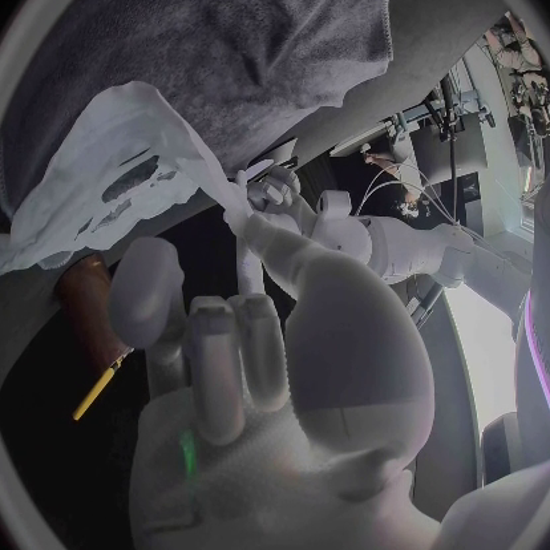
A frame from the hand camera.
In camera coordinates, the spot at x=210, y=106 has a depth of 11cm.
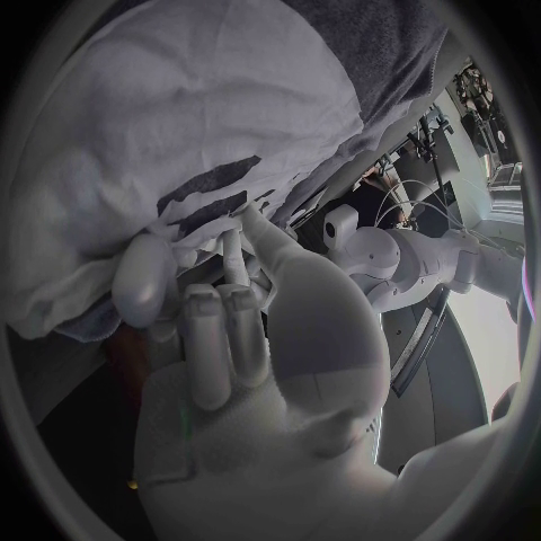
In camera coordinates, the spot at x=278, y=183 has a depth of 12cm.
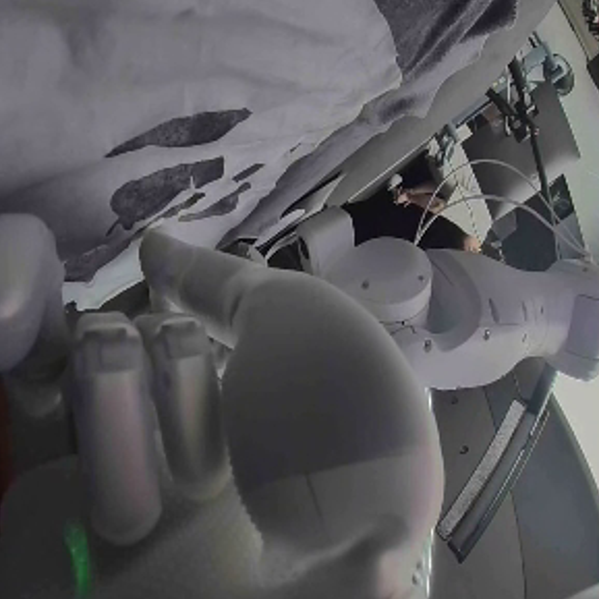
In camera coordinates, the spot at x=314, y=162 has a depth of 22cm.
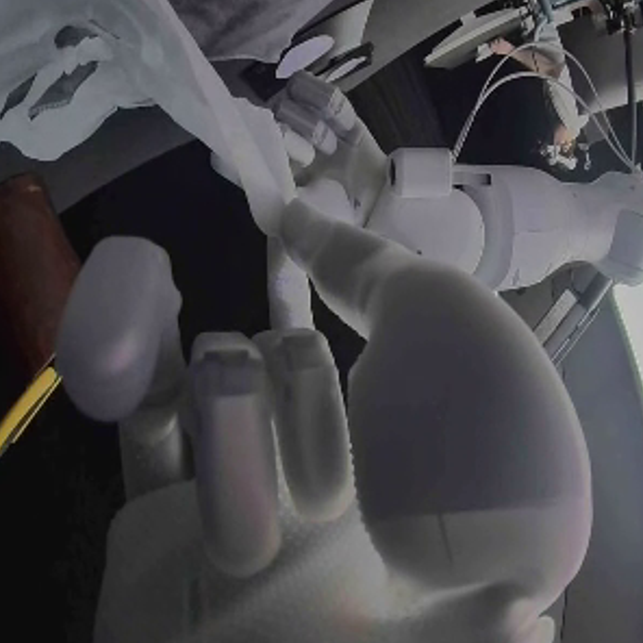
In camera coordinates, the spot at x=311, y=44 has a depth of 30cm.
